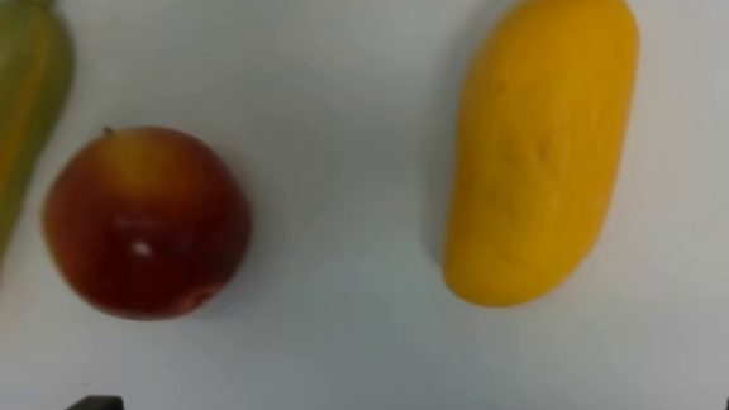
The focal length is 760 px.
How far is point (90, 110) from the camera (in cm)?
35.3
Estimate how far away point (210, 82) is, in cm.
33.7
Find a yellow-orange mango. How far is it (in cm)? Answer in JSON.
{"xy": [541, 142], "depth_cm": 25.5}
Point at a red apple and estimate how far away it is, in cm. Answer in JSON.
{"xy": [148, 222], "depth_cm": 26.5}
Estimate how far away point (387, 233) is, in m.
0.333
